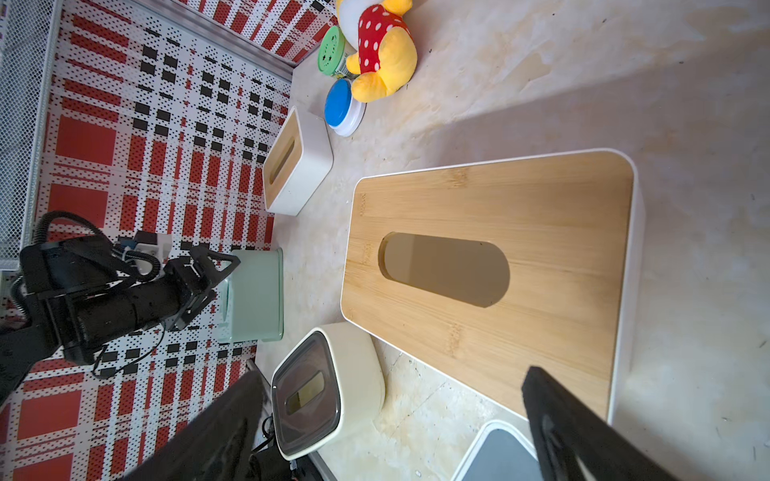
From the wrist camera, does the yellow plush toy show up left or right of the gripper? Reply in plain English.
Going by the photo, left.
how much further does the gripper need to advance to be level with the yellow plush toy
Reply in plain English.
Close to 34.8cm.
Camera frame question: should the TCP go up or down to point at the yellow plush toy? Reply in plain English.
Direction: up.
